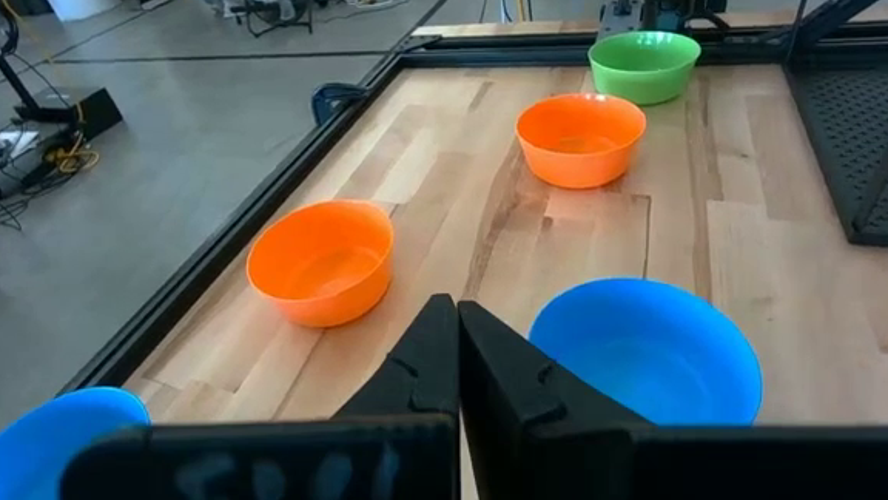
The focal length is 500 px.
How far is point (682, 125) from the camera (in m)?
0.524
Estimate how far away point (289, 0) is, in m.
4.139
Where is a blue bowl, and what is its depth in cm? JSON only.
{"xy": [629, 331], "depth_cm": 32.4}
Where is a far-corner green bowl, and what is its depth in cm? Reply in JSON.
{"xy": [643, 59], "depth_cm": 62.0}
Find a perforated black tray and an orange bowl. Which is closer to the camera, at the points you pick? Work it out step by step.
Perforated black tray: pixel (848, 94), depth ≈ 50.6 cm
Orange bowl: pixel (321, 252), depth ≈ 45.2 cm
Compare the depths: 45.2 < 50.6
Answer: orange bowl
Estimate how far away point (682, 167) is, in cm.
47.0
